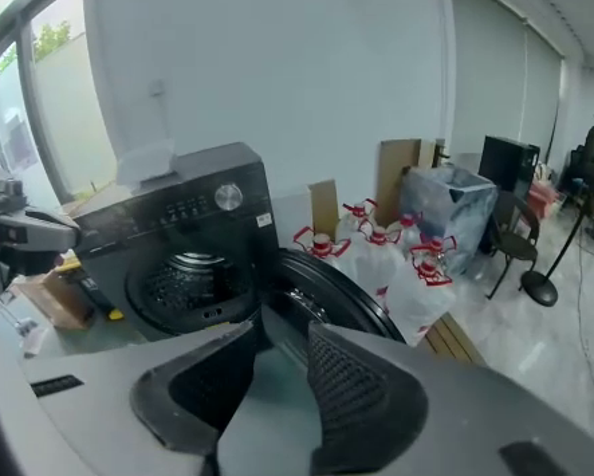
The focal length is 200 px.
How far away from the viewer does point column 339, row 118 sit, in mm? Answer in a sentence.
Relative to the camera, point column 339, row 118 sits at a depth of 1100 mm.
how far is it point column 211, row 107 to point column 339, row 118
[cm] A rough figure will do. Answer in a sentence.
The straight-line distance between point column 211, row 107 and point column 339, row 118 is 76 cm.
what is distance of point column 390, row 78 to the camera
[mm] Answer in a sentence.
The estimated depth of point column 390, row 78 from the camera is 1008 mm.
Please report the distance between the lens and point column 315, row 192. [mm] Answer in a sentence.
The estimated depth of point column 315, row 192 from the camera is 1307 mm.
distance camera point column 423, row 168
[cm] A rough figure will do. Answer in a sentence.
Along the camera's viewing axis, point column 423, row 168 is 131 cm out.
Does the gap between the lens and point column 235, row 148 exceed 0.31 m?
yep
